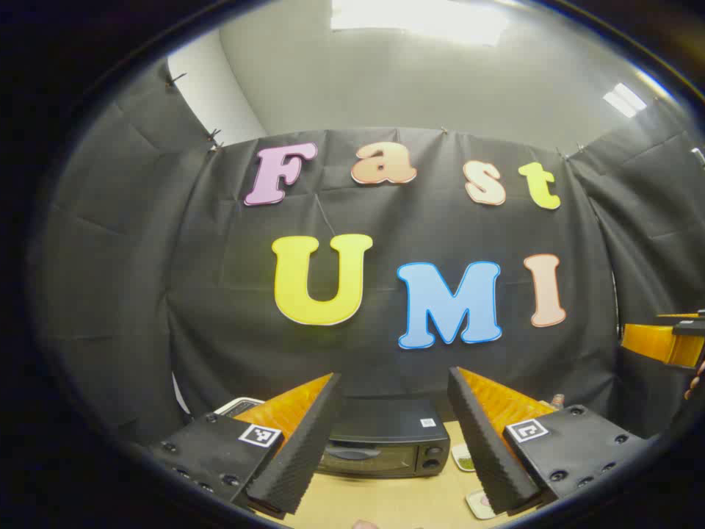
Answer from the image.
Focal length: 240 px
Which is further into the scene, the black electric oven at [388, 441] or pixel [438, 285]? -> Pixel [438, 285]
